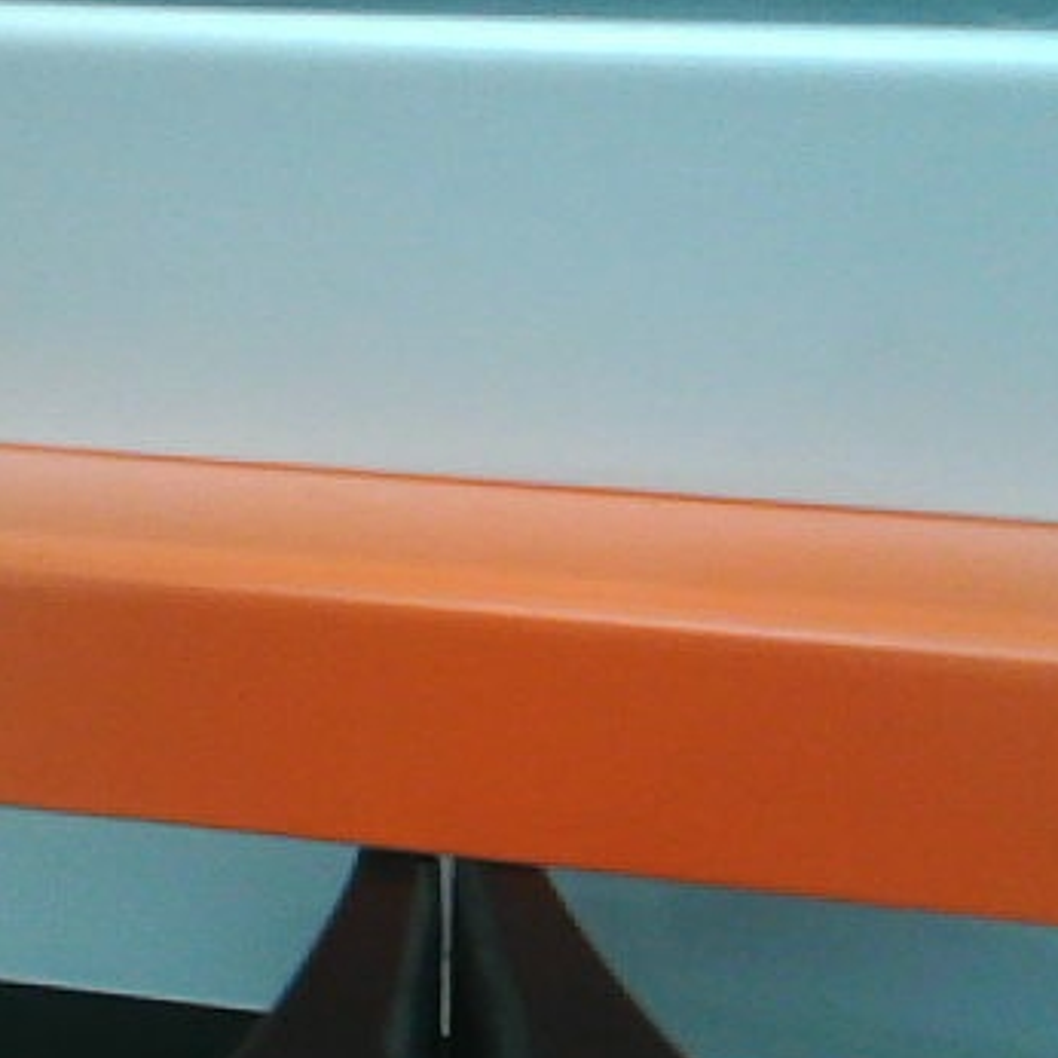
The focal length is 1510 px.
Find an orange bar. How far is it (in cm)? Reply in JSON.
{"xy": [980, 717], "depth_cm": 10.4}
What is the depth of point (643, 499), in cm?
12.2
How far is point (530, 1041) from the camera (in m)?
0.085
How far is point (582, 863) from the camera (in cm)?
11.0
